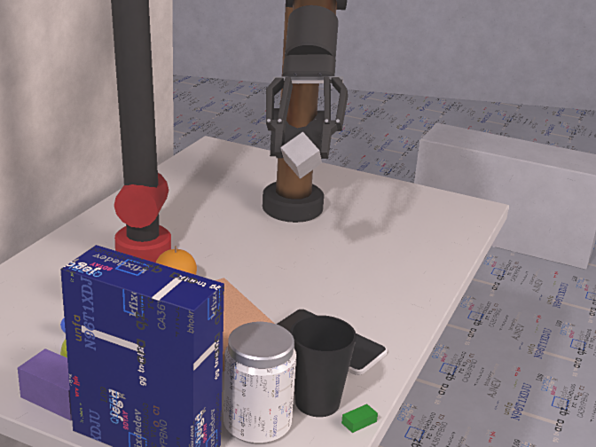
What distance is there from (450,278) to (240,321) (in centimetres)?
36.7

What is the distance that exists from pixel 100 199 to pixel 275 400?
2.712 ft

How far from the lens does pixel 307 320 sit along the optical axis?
1.052 metres

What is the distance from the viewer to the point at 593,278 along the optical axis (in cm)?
270.6

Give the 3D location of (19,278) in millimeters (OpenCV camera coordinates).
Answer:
(-411, 80, 1286)

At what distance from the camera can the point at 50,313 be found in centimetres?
120.8

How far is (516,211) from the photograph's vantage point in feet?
9.067

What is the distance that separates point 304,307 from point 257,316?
3.97 inches

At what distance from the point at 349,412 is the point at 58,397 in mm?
340

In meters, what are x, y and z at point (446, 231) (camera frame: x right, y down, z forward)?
(0.252, 0.014, 1.498)

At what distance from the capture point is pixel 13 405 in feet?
3.384

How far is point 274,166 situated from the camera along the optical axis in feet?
5.595

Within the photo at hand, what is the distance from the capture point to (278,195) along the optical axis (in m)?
1.507

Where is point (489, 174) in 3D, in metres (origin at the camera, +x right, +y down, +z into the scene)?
(0.596, -0.154, 2.752)

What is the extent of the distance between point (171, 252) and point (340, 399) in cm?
35.9

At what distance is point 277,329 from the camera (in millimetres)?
994

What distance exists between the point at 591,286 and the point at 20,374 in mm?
2028

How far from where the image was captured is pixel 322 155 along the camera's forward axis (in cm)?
116.4
